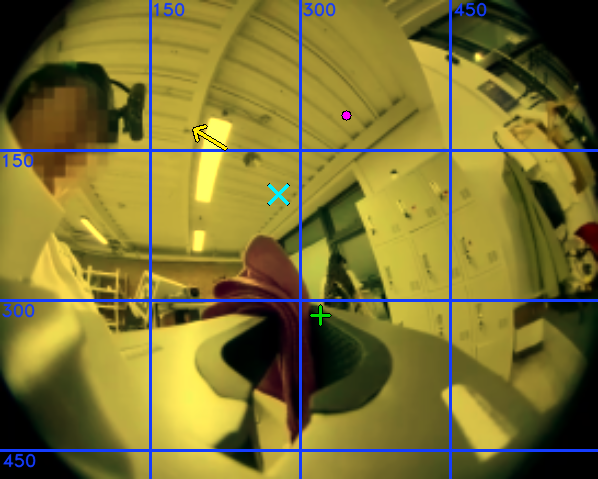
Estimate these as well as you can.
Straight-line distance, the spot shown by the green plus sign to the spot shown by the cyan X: 2.77 meters.
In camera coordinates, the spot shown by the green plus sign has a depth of 0.09 meters.
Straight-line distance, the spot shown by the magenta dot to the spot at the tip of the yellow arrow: 1.80 meters.
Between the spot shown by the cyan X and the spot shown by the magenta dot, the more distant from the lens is the spot shown by the cyan X.
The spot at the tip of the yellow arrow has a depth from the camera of 1.12 meters.
